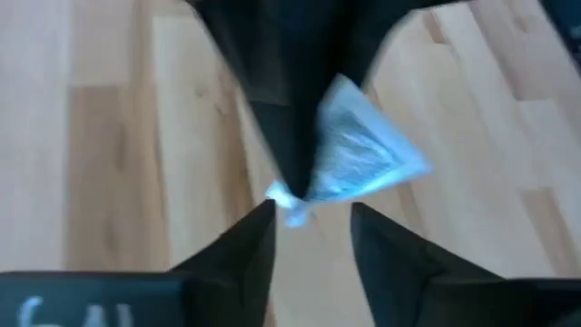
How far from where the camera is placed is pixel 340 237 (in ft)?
0.524

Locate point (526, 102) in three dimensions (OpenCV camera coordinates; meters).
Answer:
(0.188, -0.052, 0.234)

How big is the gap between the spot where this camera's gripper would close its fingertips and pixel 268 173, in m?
0.061

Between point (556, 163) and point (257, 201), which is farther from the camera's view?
point (556, 163)

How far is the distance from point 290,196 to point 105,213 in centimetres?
9.4

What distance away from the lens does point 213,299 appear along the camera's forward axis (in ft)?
0.129

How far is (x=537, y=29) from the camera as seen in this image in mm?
275

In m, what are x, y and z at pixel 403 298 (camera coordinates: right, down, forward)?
(0.026, 0.031, 0.068)

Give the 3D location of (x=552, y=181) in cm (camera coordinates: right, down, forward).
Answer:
(18.6, 1.0, 20.9)

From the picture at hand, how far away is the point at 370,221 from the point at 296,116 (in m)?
0.038

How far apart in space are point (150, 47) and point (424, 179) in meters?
0.187

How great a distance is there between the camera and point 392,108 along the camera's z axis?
200 mm

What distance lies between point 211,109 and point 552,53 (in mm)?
307

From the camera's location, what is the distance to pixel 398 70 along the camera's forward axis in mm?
215

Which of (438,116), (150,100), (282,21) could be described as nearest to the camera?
(282,21)

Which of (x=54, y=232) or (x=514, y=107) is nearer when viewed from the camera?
(x=54, y=232)

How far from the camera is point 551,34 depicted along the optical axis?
277 mm

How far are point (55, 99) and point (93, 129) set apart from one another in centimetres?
2.6

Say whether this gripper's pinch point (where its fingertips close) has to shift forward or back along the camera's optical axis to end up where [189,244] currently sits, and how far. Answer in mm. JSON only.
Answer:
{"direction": "forward", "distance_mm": 32}

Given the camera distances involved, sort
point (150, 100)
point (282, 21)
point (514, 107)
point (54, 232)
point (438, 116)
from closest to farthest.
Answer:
point (282, 21) < point (54, 232) < point (150, 100) < point (438, 116) < point (514, 107)

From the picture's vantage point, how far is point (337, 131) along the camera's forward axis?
9.3 centimetres

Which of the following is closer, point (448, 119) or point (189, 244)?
point (189, 244)

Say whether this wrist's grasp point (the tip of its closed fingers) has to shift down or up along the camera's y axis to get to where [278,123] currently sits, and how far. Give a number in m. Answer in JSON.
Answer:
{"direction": "up", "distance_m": 0.032}

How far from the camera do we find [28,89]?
150mm

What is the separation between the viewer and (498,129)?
0.216 m

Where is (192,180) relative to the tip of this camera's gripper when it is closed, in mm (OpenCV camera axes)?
(-62, -12, 43)

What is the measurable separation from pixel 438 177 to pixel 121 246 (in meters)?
0.183
